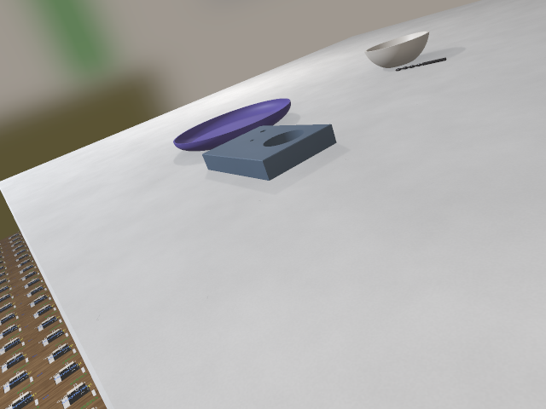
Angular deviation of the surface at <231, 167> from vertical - 0 deg
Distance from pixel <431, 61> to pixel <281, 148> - 28.5 cm
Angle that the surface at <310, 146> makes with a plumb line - 0 deg
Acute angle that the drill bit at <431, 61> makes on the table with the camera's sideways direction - 37 deg
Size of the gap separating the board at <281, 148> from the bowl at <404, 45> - 22.6 cm
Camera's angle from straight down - 68 deg
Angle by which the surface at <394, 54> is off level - 60 deg
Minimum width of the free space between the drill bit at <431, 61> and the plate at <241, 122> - 14.2 cm
